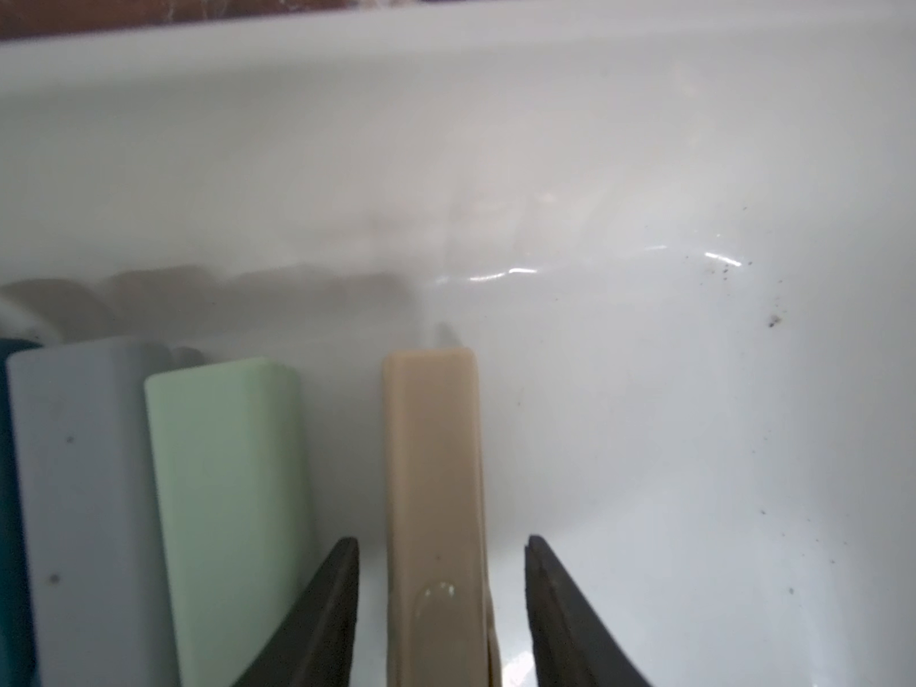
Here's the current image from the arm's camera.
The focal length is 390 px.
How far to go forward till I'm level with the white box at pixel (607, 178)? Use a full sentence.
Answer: Projected onto the approach axis, the distance from the fingertips to the white box at pixel (607, 178) comes to 2.4 in.
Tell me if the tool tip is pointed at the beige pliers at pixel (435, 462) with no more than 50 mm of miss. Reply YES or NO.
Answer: YES.
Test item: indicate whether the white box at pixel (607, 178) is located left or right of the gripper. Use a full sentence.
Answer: Relative to the end effector, the white box at pixel (607, 178) falls on the right.
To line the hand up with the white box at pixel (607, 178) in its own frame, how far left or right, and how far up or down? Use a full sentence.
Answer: It's 2.0 in to the right and 3.0 in up in the gripper's frame.
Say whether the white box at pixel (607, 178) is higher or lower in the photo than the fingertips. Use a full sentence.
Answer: In the photo, the white box at pixel (607, 178) appears higher than the fingertips.
